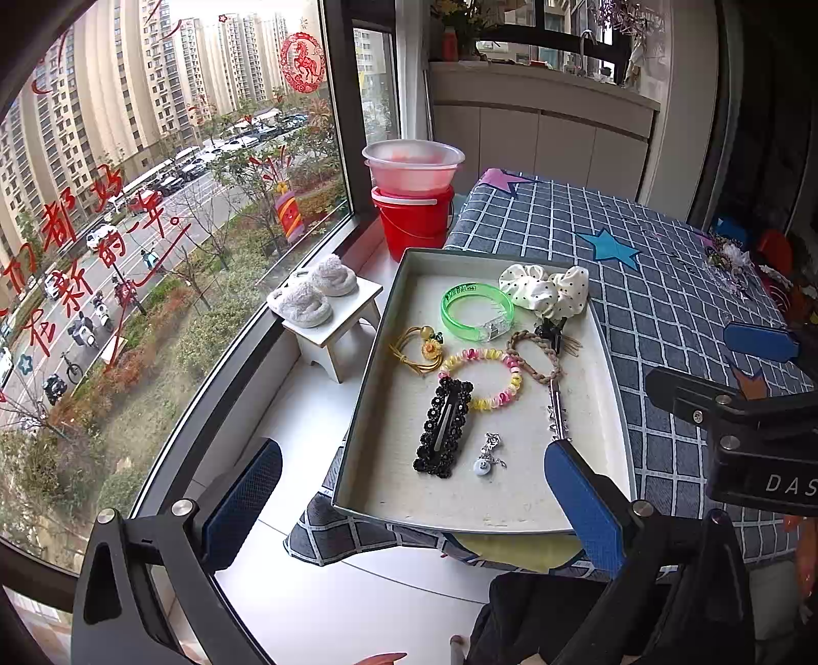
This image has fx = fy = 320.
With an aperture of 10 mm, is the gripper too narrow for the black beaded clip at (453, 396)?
yes
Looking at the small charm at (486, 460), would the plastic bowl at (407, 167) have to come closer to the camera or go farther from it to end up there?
closer
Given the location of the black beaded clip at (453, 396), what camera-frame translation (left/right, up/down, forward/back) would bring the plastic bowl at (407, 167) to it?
right by 50 mm, down by 664 mm and back by 708 mm
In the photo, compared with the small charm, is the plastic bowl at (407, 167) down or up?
up
